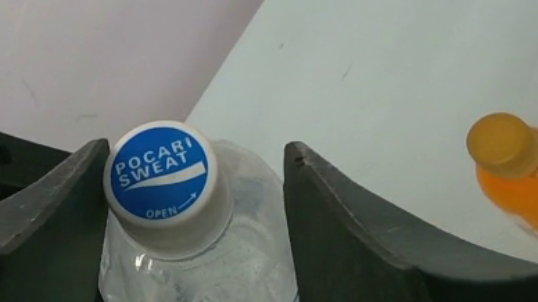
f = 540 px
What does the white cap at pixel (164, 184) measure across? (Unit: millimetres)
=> 29mm
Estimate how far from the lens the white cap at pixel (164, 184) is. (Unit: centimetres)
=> 13.8cm
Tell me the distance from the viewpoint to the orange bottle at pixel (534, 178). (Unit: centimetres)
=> 35.0cm
